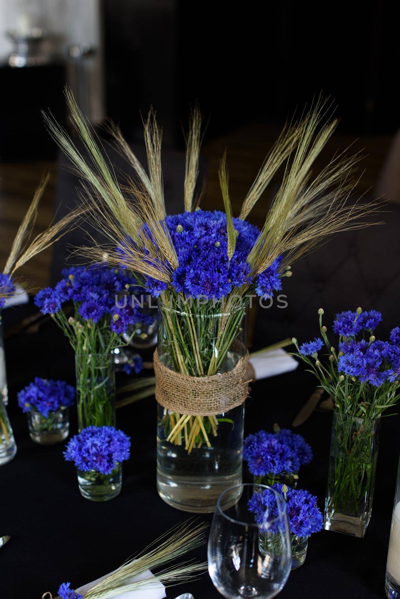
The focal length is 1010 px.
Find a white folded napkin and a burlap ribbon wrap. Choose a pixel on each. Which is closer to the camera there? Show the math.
White folded napkin: at (272, 364), depth ~ 151.3 cm
Burlap ribbon wrap: at (201, 389), depth ~ 115.1 cm
Depths: 115.1 < 151.3
Closer to the camera: burlap ribbon wrap
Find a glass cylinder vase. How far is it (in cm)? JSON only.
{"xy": [196, 428], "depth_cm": 118.0}
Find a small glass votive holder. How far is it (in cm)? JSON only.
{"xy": [295, 547], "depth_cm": 110.3}
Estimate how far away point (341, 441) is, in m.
1.14
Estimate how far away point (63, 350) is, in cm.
156.0
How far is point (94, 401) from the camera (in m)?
1.29
